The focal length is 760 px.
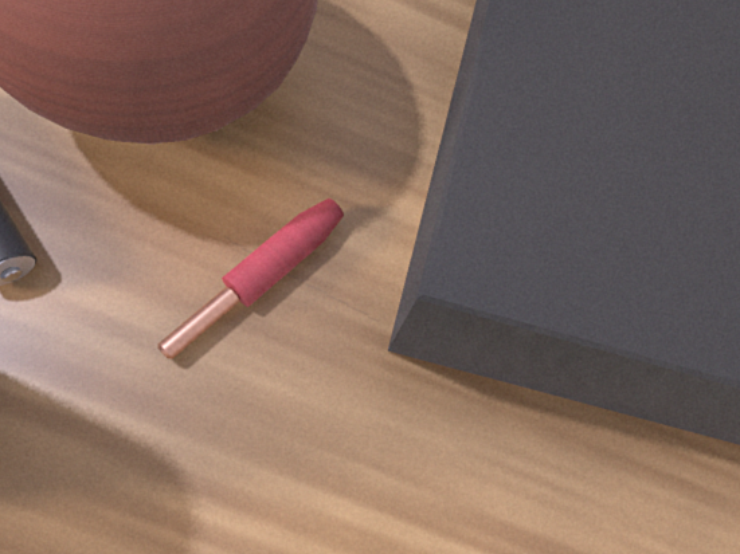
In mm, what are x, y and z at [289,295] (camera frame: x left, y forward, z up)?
(17, 161, -4)

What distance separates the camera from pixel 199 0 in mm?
119

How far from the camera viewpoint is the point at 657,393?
140mm

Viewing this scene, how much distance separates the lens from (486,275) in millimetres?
126

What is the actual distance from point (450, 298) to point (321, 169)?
0.059 metres

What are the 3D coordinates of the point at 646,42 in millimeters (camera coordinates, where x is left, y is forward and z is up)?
(-54, 146, 46)

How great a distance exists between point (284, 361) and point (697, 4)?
0.366 ft

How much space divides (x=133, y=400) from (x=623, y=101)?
0.109m

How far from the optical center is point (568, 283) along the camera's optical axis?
0.127 meters

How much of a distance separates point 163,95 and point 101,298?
0.048 meters

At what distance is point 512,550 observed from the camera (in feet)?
0.486

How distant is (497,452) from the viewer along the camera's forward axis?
6.08 inches

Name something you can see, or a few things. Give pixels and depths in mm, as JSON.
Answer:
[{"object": "box", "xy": [697, 203], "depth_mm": 136}, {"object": "plug", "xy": [259, 271], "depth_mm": 153}]

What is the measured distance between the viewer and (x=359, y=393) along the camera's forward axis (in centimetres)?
15.5

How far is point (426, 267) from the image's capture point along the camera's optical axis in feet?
0.413
